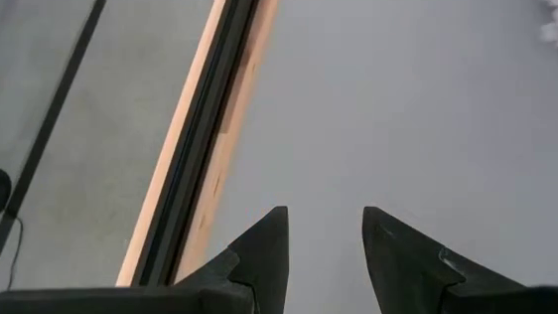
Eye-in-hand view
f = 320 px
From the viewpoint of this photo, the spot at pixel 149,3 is 166.6 cm away.
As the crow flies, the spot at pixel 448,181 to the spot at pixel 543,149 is 6.3 cm.
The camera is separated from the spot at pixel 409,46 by 24.6 cm.
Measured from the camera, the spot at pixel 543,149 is 19.7 cm away.
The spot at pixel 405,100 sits 23.2 cm from the camera.
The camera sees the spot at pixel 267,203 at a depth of 23.3 cm.
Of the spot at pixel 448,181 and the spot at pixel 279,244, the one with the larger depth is the spot at pixel 448,181.
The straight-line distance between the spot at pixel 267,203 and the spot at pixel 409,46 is 16.2 cm.
